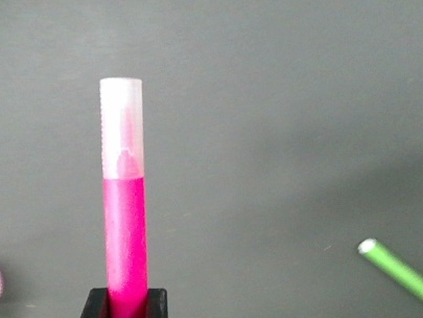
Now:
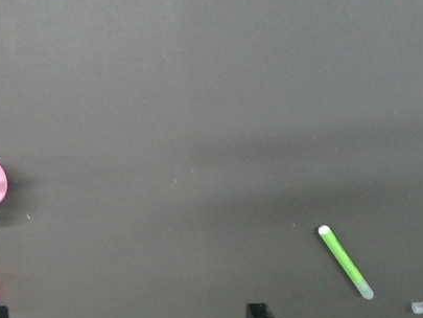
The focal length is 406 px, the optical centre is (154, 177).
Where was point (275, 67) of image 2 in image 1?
[243, 72]
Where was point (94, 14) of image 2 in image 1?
[32, 76]
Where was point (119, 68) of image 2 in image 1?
[74, 124]
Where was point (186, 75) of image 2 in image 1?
[146, 111]
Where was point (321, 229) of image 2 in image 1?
[363, 246]
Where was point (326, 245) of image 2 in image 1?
[374, 265]
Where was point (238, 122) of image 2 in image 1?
[221, 146]
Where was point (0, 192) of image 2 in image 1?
out of view
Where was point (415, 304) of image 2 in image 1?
out of view
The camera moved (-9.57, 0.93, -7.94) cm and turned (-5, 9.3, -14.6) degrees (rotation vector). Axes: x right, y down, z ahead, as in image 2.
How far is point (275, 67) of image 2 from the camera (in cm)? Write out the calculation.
Same point in image 1: (243, 72)
Lens distortion: small
Without the rotation = (243, 72) rotated by (5, -9.3, 14.6) degrees = (205, 55)
Shift in x = 205 - 275 = -70 px
Pixels from centre = 205 - 154 = 51 px
Depth = (focal length * move right - pixels from centre * move ahead) / shift = (406 * (-9.57) - 51 * (-7.94)) / (-70) = (-3885.42 - (-404.94)) / (-70) = -3480.48 / (-70) = 49.7 cm
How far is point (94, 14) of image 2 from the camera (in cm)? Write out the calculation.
Same point in image 1: (32, 76)
Lens distortion: small
Without the rotation = (32, 76) rotated by (5, -9.3, 14.6) degrees = (-11, -9)
Shift in x = -11 - 94 = -105 px
Pixels from centre = -11 - 154 = -165 px
Depth = (focal length * move right - pixels from centre * move ahead) / shift = (406 * (-9.57) - (-165) * (-7.94)) / (-105) = (-3885.42 - 1310.1) / (-105) = -5195.52 / (-105) = 49.5 cm
